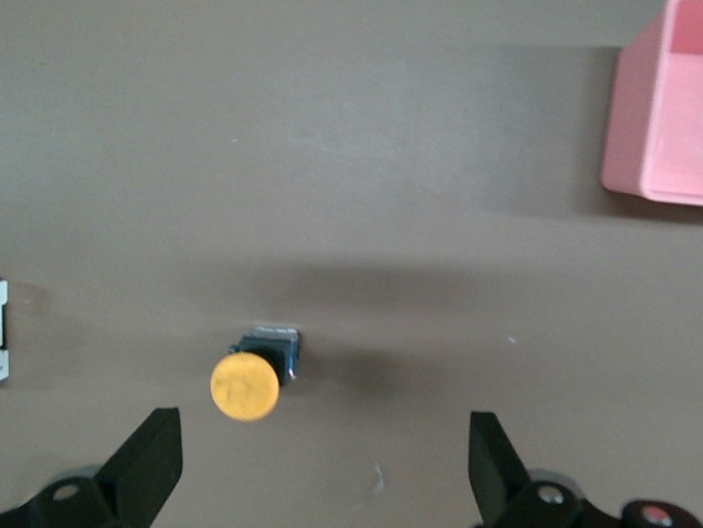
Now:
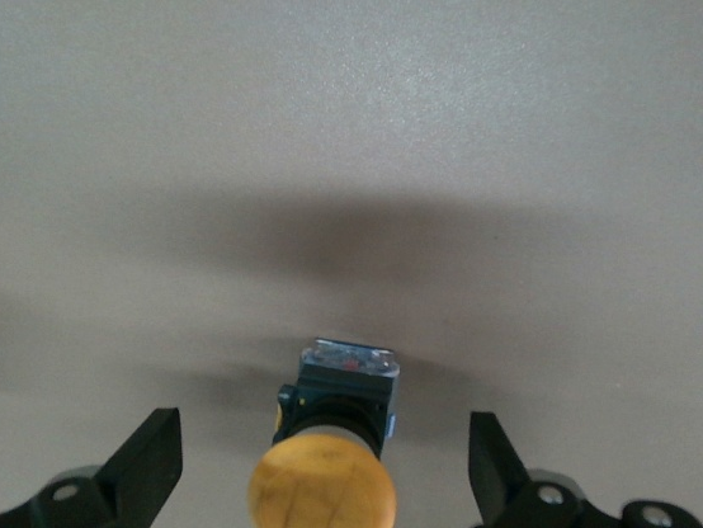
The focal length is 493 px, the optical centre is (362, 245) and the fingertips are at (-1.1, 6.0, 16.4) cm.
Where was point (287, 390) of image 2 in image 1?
[233, 347]
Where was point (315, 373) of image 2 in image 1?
[249, 339]
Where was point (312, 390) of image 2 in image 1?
[247, 346]
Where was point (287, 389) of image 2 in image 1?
[233, 346]
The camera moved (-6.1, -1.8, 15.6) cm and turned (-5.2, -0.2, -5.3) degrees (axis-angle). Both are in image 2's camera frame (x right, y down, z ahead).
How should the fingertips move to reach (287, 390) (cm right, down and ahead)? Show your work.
Match in image 1: (233, 347)
Lens distortion: small
With the camera's turn undone = (233, 347) rotated by (5.2, 0.2, 5.3) degrees = (230, 289)
Disparity in y = 289 - 390 = -101 px
Pixels from centre = 289 - 245 = 44 px
Depth = (focal length · move down - pixels from centre · move ahead) / disparity = (493 · (-1.8) - 44 · 15.6) / (-101) = (-887.4 - 686.4) / (-101) = -1573.8 / (-101) = 15.6 cm
Right of the camera = (x - centre x) · depth / focal length = (287 - 362) · 15.6 / 493 = -2.4 cm
Down from the camera = (y - centre y) · depth / focal length = (390 - 245) · 15.6 / 493 = 4.6 cm
From the fingertips = (right, down, depth) - fingertips = (-2.4, 4.6, 15.6) - (-1.1, 6.0, 16.4) = (-1.3, -1.4, -0.8) cm
Would closing now pinch that exact spot? maybe
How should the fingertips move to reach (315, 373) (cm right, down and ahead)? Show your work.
Match in image 1: (249, 339)
Lens distortion: small
With the camera's turn undone = (249, 339) rotated by (5.2, 0.2, 5.3) degrees = (246, 283)
Disparity in y = 283 - 373 = -90 px
Pixels from centre = 283 - 245 = 38 px
Depth = (focal length · move down - pixels from centre · move ahead) / disparity = (493 · (-1.8) - 38 · 15.6) / (-90) = (-887.4 - 592.8) / (-90) = -1480.2 / (-90) = 16.4 cm
Right of the camera = (x - centre x) · depth / focal length = (315 - 362) · 16.4 / 493 = -1.6 cm
Down from the camera = (y - centre y) · depth / focal length = (373 - 245) · 16.4 / 493 = 4.3 cm
From the fingertips = (right, down, depth) - fingertips = (-1.6, 4.3, 16.4) - (-1.1, 6.0, 16.4) = (-0.5, -1.7, 0.0) cm
Would closing now pinch that exact spot? maybe
